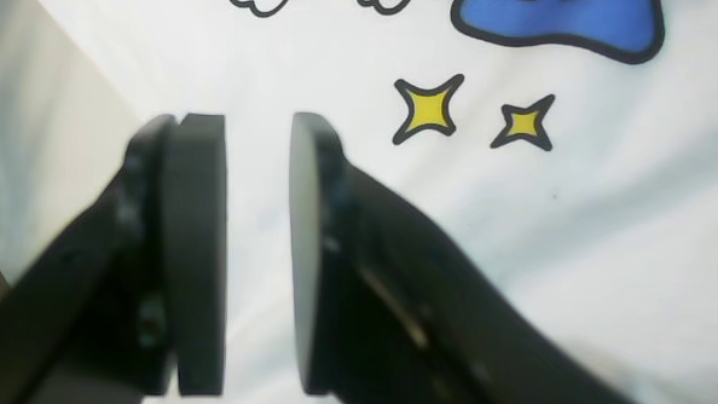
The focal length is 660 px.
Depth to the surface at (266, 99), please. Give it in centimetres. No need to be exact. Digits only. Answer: 27
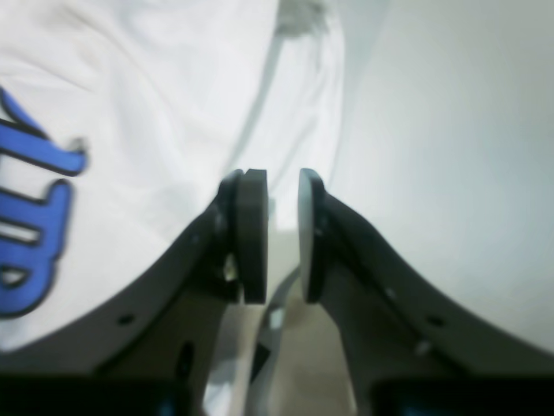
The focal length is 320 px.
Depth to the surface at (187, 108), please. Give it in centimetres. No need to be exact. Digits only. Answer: 18
